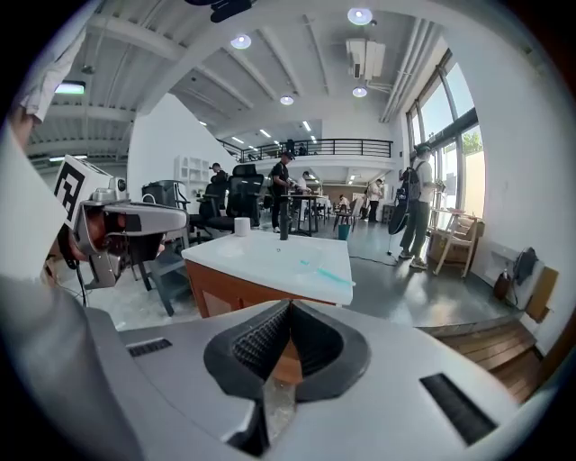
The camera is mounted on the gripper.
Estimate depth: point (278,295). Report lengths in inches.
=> 14.3 in
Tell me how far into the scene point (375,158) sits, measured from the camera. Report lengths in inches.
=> 218.2 in
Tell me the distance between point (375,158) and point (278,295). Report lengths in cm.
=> 763.7 cm
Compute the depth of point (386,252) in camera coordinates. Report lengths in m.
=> 2.059 m
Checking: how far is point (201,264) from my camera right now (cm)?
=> 47.0 cm
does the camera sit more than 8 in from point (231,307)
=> yes
